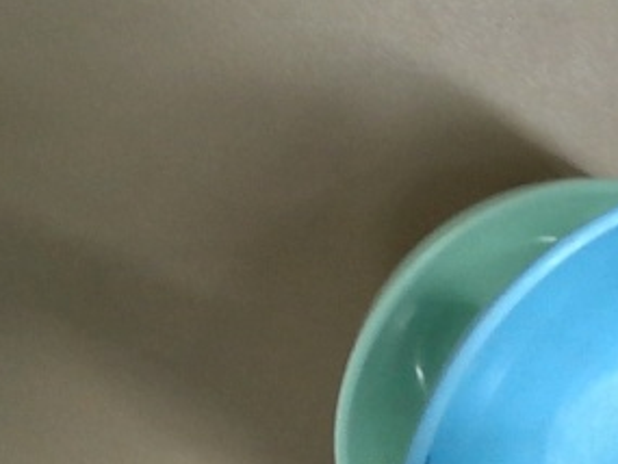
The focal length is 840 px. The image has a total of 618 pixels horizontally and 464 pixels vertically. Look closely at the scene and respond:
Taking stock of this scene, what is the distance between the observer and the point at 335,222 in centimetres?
25.9

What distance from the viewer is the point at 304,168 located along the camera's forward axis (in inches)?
10.00

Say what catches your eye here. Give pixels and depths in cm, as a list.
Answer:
- green bowl (432, 324): 22.9 cm

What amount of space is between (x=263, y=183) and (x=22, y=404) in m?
0.098

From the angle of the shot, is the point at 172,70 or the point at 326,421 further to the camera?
the point at 326,421

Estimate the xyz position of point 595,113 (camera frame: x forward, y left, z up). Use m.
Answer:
(0.253, -0.090, 0.037)

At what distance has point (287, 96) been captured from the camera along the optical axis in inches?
9.75

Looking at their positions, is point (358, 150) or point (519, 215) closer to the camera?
point (519, 215)

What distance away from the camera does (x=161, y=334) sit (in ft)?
0.875

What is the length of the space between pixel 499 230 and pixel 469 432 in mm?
71

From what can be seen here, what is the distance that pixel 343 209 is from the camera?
25.8 centimetres

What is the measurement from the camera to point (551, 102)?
0.251 metres

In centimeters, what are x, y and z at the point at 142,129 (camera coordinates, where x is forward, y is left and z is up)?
(24.9, 4.6, 3.0)

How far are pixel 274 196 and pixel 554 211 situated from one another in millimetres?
84

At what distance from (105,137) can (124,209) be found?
0.84 inches

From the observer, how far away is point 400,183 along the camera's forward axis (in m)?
0.257

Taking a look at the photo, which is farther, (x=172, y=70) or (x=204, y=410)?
(x=204, y=410)

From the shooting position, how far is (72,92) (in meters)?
0.245
